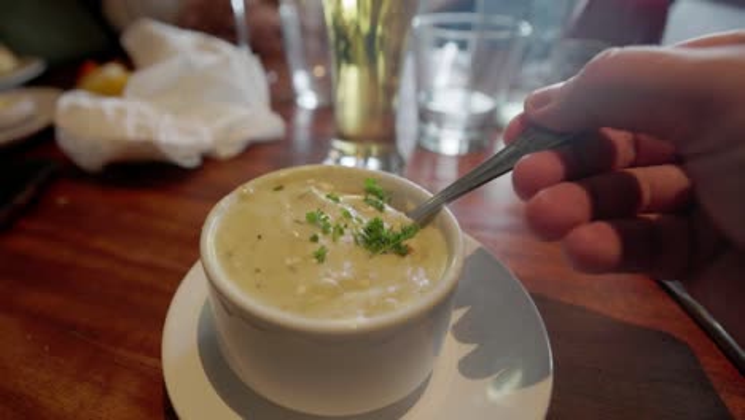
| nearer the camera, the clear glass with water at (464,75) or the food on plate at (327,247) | the food on plate |
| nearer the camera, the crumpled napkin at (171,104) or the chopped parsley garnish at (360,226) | the chopped parsley garnish |
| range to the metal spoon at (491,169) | 26.4 cm |
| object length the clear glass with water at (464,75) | 9.7 cm |
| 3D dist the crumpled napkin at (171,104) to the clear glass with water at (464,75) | 20.0 cm |
